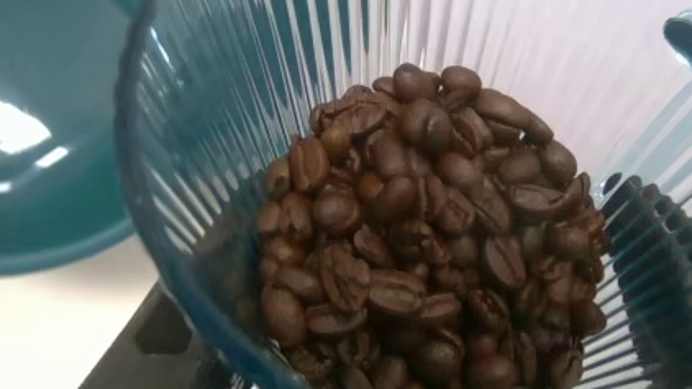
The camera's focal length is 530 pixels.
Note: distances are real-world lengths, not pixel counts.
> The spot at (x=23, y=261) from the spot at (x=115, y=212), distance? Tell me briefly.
Around 31 mm, point to point.
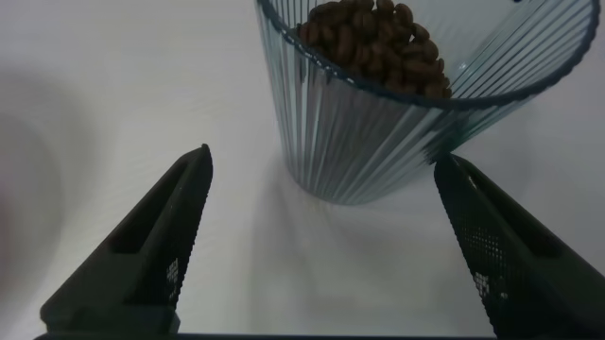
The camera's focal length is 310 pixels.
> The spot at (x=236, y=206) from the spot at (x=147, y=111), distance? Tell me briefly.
Around 78 mm, point to point.
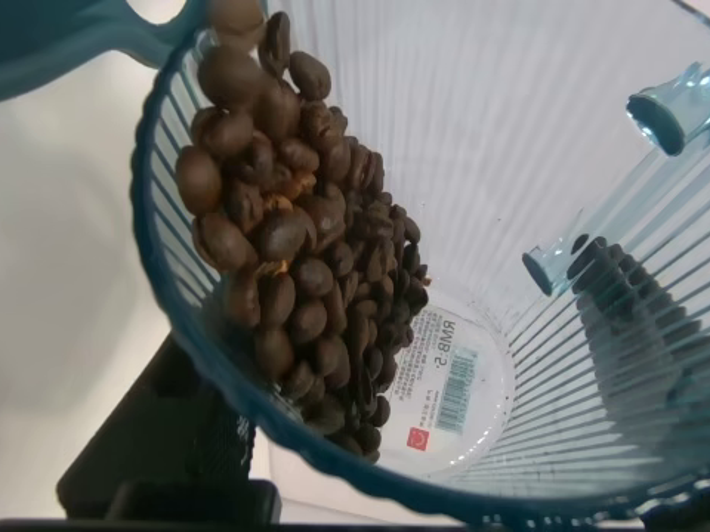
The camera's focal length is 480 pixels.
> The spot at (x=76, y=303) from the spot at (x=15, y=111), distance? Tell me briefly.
Around 86 mm, point to point.
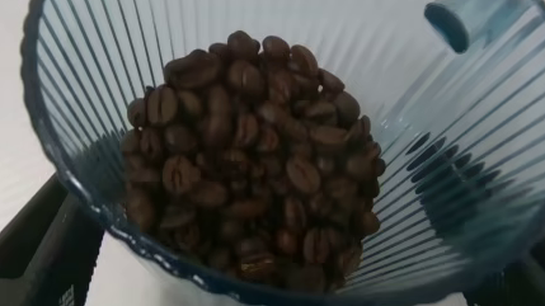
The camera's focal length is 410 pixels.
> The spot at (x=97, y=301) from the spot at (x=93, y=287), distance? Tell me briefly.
Around 5 mm, point to point.
